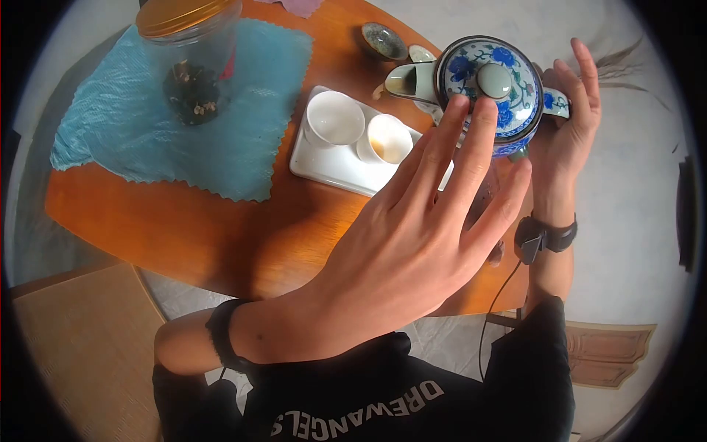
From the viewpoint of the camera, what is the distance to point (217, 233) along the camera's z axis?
21.2cm

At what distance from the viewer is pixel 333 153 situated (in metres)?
0.271

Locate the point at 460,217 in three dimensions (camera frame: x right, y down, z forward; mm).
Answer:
(59, 2, 109)

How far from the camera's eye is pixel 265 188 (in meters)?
0.235

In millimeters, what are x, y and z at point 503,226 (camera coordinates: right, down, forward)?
(90, 7, 109)

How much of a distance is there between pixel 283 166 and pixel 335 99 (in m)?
0.094

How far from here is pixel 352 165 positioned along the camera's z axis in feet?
0.918

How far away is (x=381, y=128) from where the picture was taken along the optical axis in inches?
9.23

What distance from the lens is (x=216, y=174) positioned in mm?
212

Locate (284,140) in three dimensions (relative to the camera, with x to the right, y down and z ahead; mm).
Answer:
(-74, -85, 247)

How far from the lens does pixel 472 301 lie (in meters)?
0.390

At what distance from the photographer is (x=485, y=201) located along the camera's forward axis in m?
0.397

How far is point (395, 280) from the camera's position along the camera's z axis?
120 mm
